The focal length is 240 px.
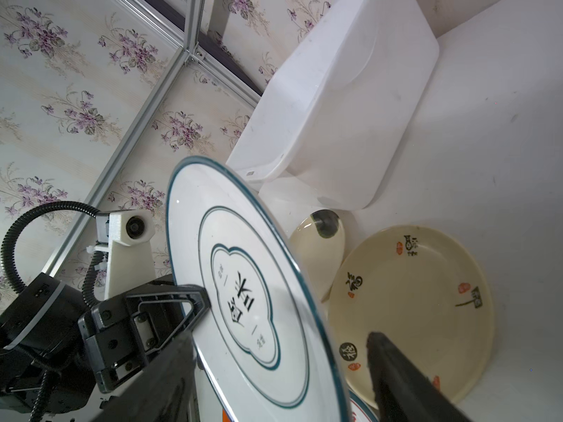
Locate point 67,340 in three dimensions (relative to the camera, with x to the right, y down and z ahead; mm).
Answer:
(-213, 120, 231)

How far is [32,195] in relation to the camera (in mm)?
592

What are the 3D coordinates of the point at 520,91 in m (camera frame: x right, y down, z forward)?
(0.227, -0.107, 0.227)

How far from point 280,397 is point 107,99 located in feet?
2.64

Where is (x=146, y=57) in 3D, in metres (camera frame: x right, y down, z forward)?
(-0.395, -0.420, 0.678)

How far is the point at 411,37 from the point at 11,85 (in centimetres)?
87.1

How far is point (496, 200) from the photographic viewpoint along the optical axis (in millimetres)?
201

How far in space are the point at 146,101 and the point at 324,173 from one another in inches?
24.81

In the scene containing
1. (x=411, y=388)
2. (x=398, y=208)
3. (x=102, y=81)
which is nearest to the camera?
(x=411, y=388)

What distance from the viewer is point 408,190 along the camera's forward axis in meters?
0.28

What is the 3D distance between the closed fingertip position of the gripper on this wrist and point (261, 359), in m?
0.06

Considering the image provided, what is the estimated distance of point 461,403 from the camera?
162 millimetres

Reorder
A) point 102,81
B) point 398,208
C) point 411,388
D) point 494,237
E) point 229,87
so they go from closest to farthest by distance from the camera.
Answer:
point 411,388
point 494,237
point 398,208
point 102,81
point 229,87

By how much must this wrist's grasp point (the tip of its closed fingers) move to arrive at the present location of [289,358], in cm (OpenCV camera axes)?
(0.6, 1.6, 1.8)

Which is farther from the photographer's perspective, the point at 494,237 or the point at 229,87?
the point at 229,87

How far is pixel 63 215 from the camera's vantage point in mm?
618

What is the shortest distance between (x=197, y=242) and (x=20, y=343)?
203 mm

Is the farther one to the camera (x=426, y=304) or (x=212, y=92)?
(x=212, y=92)

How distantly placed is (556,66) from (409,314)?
0.24m

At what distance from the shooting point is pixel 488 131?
235 mm

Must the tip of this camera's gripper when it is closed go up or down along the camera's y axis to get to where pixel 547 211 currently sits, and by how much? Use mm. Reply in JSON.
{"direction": "up", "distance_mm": 50}

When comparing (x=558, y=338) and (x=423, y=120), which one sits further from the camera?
(x=423, y=120)

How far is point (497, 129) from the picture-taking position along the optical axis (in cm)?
22.8

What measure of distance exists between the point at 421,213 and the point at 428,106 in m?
0.15

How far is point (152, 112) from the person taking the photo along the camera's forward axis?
668 millimetres

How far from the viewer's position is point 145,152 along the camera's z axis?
690 millimetres

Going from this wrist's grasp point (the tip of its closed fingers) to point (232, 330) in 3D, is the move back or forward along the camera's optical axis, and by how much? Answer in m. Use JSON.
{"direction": "forward", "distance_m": 0.073}
